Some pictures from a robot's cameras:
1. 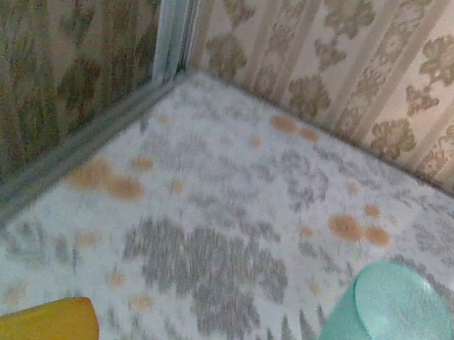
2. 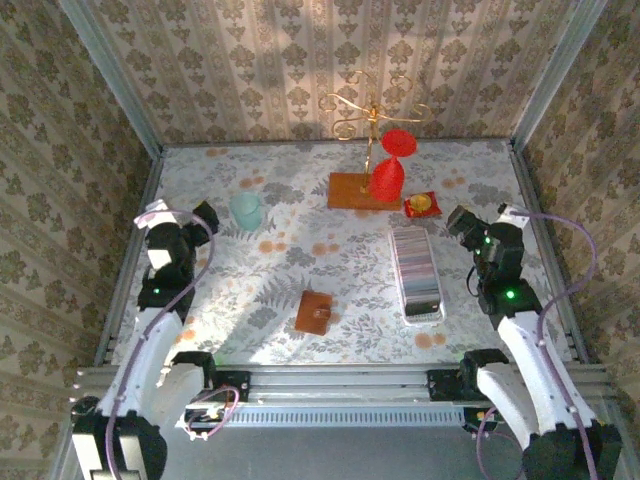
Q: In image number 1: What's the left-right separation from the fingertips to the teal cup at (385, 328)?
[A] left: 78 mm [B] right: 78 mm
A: [B] right: 78 mm
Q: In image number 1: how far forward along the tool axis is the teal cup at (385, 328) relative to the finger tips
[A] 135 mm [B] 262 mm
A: [A] 135 mm
